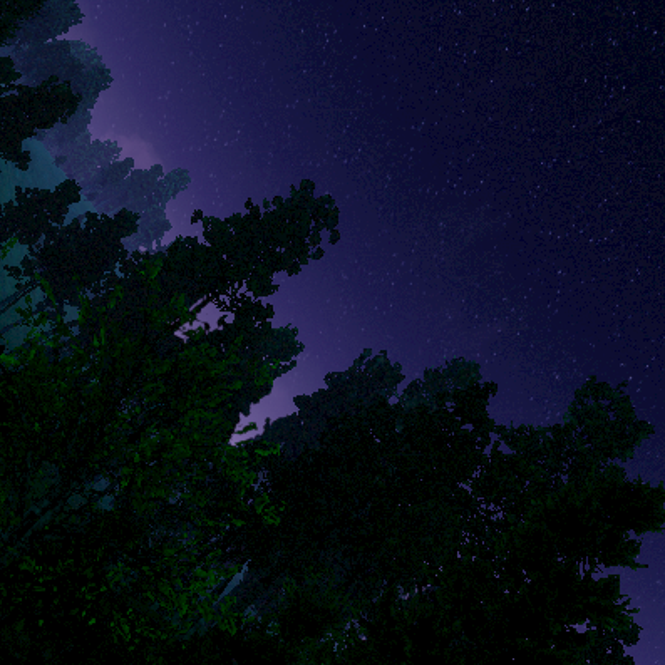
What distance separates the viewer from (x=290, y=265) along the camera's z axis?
3108 inches

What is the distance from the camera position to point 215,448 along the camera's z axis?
13451 millimetres

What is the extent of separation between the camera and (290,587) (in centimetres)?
5141

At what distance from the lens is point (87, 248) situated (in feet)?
242

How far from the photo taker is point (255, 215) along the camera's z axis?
248ft

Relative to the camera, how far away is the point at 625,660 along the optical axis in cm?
5955

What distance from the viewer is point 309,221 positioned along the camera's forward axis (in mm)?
77710
